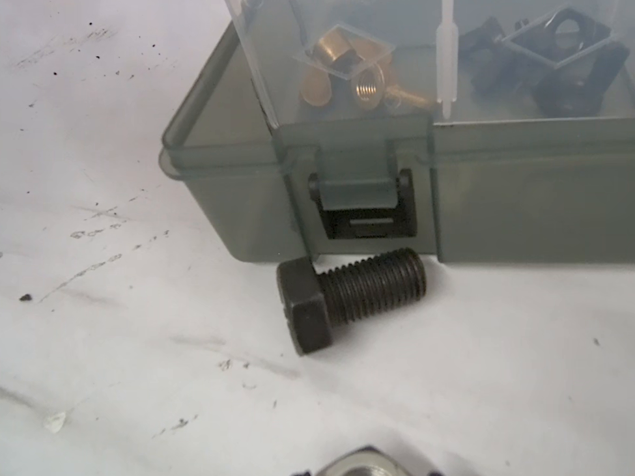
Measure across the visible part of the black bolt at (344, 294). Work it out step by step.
Actual size ≈ 4.1 cm
Edge pixels: (283, 311), (425, 273)
Apparent size = √((425 - 283)² + (311 - 273)²) = 147 px
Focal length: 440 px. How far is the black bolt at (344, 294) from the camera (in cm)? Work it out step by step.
Depth = focal length × actual size / apparent size = 440 × 4.1 / 147 = 12.3 cm
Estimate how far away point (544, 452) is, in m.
0.10
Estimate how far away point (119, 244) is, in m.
0.17
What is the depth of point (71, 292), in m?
0.16
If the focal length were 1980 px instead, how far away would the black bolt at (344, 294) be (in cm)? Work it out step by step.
Depth = focal length × actual size / apparent size = 1980 × 4.1 / 147 = 55.2 cm
